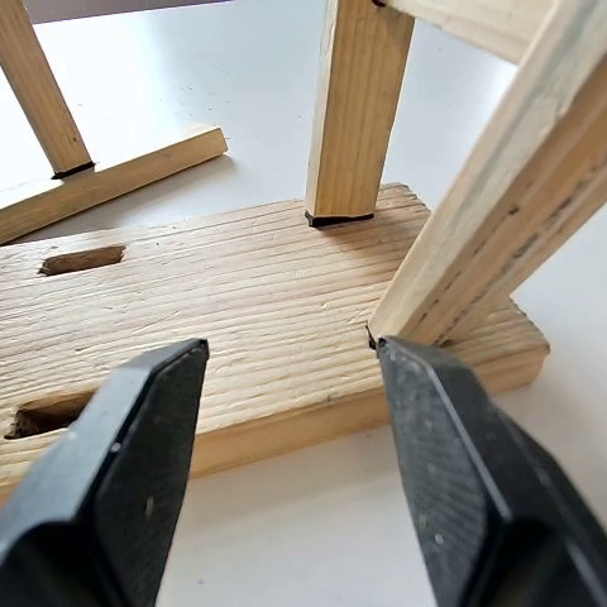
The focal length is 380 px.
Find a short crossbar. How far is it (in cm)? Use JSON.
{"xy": [29, 76], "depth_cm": 21.3}
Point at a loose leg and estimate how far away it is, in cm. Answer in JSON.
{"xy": [75, 195], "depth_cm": 24.7}
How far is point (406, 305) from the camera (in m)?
0.121
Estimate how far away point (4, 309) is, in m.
0.161
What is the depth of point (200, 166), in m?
0.282
